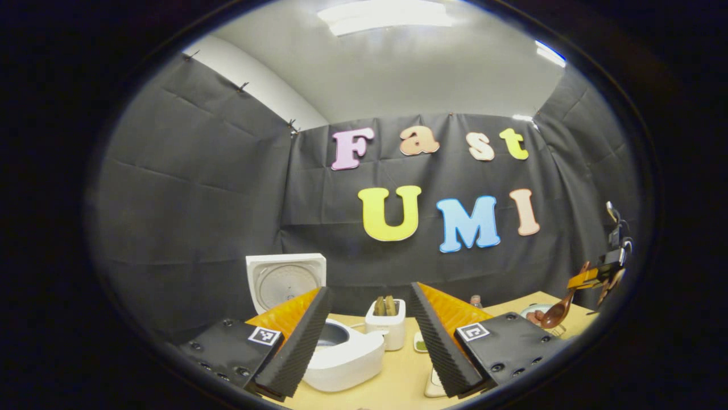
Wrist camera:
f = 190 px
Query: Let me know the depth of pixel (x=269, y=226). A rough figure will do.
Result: Roughly 1053 mm.
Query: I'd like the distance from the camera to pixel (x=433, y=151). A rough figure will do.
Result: Roughly 991 mm.
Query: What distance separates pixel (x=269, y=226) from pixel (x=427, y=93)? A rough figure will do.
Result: Roughly 2819 mm.
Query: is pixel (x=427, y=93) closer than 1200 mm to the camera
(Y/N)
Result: N.
